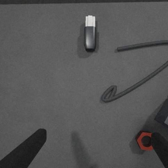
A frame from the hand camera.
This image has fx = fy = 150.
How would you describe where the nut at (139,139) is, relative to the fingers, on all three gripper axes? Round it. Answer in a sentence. To land the fingertips on the nut at (139,139), translate the gripper 4 cm to the right, 3 cm down and 5 cm forward.
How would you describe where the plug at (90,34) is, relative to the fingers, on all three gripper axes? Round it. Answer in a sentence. To land the fingertips on the plug at (90,34), translate the gripper 1 cm to the left, 9 cm up and 7 cm forward.
